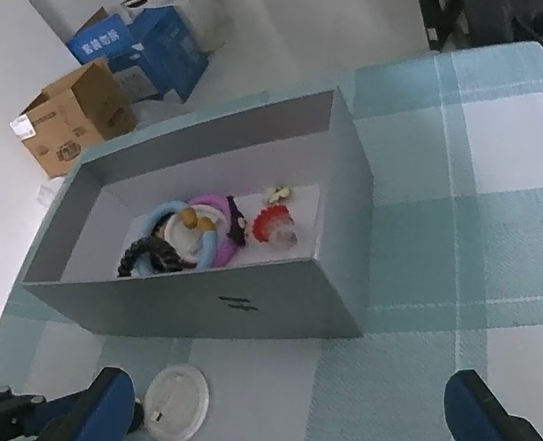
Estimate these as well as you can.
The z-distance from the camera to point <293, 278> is 0.141 m.
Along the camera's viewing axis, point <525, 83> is 0.219 m out.
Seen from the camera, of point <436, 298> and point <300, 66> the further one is point <300, 66>.
